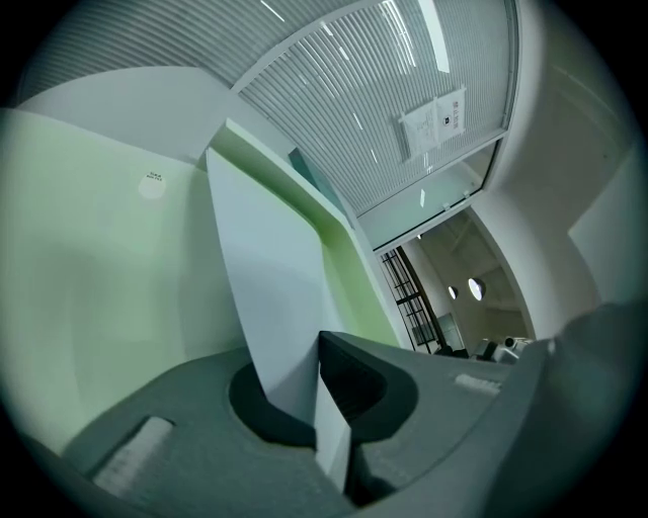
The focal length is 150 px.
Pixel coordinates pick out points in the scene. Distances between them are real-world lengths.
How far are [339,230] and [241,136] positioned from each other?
16.3 cm

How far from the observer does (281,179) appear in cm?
13.7

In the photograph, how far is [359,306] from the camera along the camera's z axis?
0.195 m

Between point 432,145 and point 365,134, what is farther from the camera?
point 432,145

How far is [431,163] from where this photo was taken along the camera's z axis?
820 millimetres

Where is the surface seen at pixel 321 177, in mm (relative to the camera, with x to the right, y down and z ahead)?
(-7, -237, 418)

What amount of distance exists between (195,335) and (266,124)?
23.20 inches

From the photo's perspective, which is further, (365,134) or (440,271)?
(440,271)

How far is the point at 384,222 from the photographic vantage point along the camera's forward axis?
141.1 centimetres

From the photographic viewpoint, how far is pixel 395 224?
1.528 metres

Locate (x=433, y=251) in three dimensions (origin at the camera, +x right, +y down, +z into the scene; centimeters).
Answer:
(387.9, -23.1, 470.9)

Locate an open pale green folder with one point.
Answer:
[81,262]

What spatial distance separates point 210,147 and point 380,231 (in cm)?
162.8

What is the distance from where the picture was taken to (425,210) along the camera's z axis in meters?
1.463

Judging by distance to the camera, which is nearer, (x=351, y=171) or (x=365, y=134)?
(x=365, y=134)

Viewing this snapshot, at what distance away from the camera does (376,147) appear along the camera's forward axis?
67.1 cm

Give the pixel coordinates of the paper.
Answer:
(268,282)

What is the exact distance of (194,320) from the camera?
0.213 ft

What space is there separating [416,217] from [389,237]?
393mm
